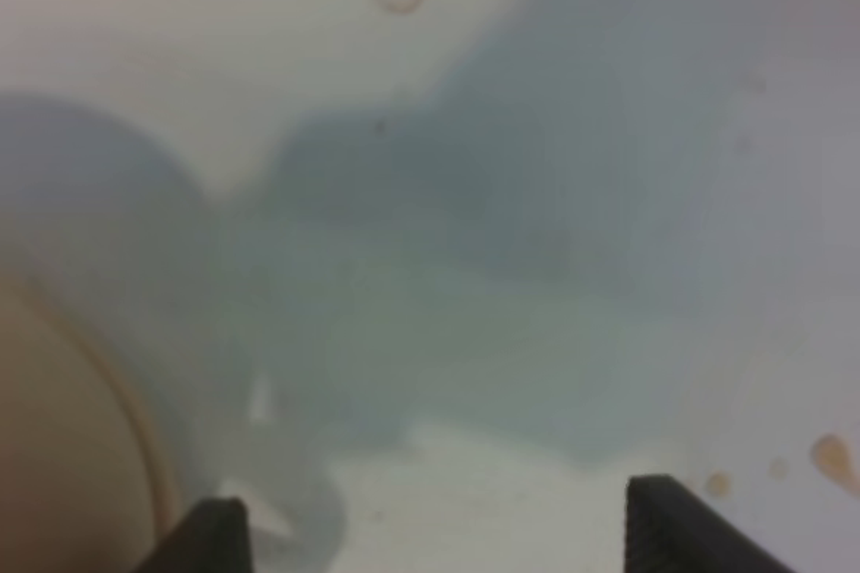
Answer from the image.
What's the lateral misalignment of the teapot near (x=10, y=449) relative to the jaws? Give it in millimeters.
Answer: left 67 mm
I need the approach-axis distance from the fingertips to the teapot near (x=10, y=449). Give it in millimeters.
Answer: 34 mm
